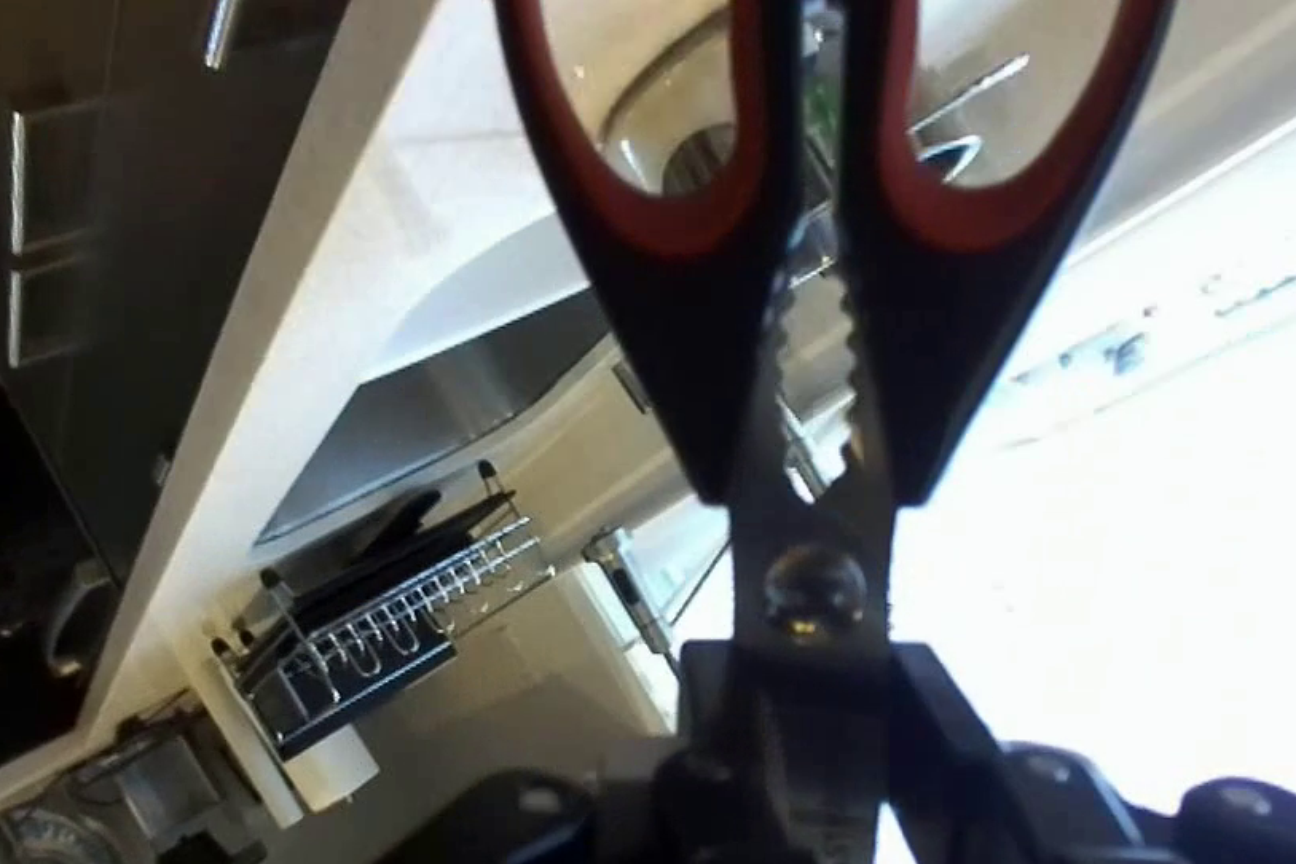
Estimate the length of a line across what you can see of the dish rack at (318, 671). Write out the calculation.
Actual size: about 44.3 cm
Edges: (237, 691), (521, 514)
Size in the image = sqrt((521 - 237)^2 + (691 - 514)^2) = 335 px
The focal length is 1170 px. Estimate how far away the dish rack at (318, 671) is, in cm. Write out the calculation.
Distance = focal length * actual size / size in the image = 1170 * 44.3 / 335 = 154.7 cm
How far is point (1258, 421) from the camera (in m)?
0.949
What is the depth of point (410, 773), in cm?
244.7
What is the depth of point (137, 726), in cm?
213.5
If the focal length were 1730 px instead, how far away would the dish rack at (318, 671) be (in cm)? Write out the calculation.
Distance = focal length * actual size / size in the image = 1730 * 44.3 / 335 = 228.8 cm
